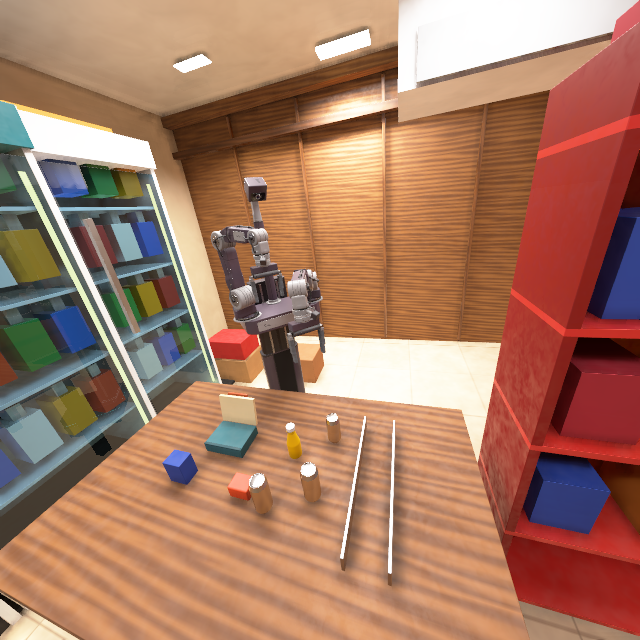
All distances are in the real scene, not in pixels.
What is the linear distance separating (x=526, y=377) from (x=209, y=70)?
10.780 feet

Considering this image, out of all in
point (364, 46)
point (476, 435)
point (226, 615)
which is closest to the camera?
point (226, 615)

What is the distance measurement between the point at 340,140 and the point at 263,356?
2503 mm

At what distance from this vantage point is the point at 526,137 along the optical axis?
228.8 cm

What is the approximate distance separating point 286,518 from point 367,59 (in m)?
3.396

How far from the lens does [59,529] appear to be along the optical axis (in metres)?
0.847

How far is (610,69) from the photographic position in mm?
498

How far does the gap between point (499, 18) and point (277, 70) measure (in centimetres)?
194.4

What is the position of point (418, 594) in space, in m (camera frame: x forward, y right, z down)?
(0.613, 0.242, 0.674)

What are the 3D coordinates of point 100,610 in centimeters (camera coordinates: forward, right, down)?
(65.0, -57.2, 75.7)

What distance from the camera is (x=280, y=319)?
4.310ft

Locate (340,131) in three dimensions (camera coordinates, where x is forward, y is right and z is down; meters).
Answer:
(2.669, 0.219, -2.017)

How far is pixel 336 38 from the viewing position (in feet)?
6.676

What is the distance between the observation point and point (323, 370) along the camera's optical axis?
116.67 inches

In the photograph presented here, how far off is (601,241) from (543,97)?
2.737 m

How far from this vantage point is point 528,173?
238.3 cm

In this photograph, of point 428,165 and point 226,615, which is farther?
point 428,165

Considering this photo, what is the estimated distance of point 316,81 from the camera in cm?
244.3

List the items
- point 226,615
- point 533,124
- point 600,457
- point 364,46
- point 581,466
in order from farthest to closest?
point 533,124
point 364,46
point 581,466
point 600,457
point 226,615

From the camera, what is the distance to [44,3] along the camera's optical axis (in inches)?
57.08

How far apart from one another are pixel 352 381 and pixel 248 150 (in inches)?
117.54

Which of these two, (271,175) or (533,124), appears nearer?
(533,124)

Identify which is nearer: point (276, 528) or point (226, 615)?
point (226, 615)
